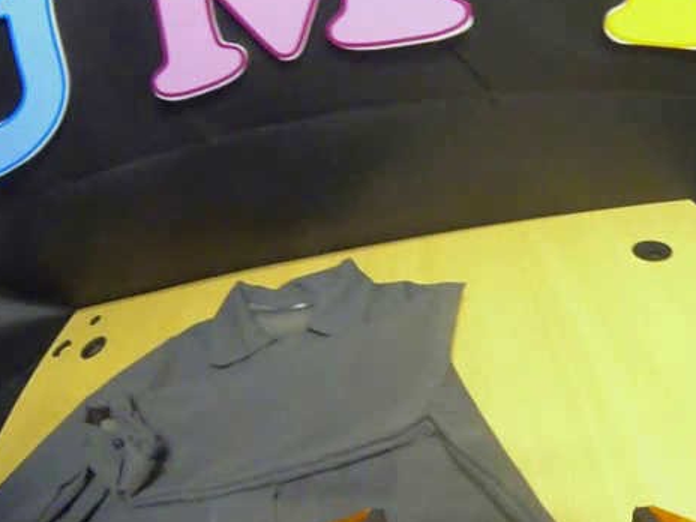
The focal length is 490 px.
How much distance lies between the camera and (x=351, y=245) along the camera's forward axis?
2.371ft

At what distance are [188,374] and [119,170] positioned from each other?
318 millimetres

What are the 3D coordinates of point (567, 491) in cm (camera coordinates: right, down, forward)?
(15.4, 19.5, 29.1)

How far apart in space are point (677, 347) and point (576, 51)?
1.286ft

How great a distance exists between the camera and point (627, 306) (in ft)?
1.49

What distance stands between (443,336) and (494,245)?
9.14 inches

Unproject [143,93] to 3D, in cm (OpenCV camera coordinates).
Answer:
(-26.3, -22.9, 52.0)

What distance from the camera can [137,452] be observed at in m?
0.42

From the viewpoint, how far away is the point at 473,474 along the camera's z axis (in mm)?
322

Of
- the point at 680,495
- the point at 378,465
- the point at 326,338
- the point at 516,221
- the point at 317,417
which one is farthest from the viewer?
the point at 516,221

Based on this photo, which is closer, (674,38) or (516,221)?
(674,38)

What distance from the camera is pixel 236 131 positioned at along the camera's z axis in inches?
22.36

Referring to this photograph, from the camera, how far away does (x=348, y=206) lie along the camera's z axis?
2.177 feet

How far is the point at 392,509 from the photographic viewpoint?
0.32m

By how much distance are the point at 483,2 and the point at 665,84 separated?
261 mm

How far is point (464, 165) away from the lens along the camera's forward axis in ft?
1.99

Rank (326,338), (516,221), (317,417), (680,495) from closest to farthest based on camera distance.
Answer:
(680,495) < (317,417) < (326,338) < (516,221)

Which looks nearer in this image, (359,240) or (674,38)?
(674,38)

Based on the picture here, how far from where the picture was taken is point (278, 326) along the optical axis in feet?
1.98

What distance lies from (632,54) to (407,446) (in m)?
0.54

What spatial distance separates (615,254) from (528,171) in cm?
17.3

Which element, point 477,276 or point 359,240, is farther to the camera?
point 359,240

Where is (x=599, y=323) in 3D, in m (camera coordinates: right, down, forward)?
(0.260, 0.072, 0.448)
